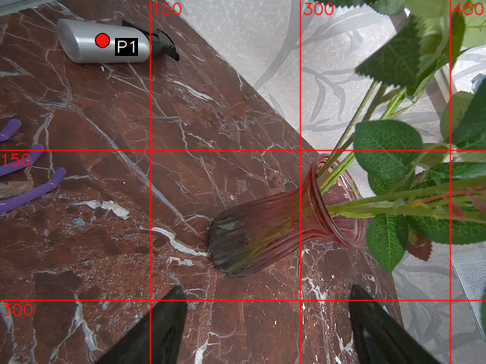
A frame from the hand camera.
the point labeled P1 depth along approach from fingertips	29.0 centimetres
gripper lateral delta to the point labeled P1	23.3 centimetres left
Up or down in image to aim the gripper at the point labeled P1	Up
